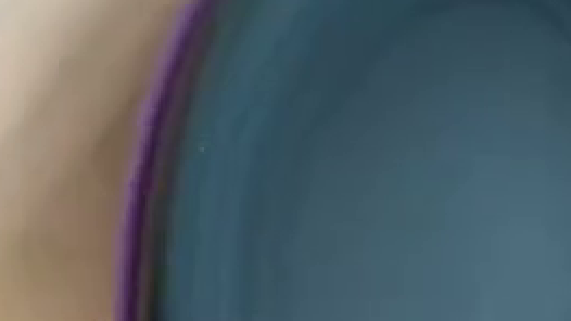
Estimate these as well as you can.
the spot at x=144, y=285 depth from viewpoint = 109 millimeters
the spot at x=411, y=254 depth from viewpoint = 155 millimeters
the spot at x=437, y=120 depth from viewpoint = 155 millimeters
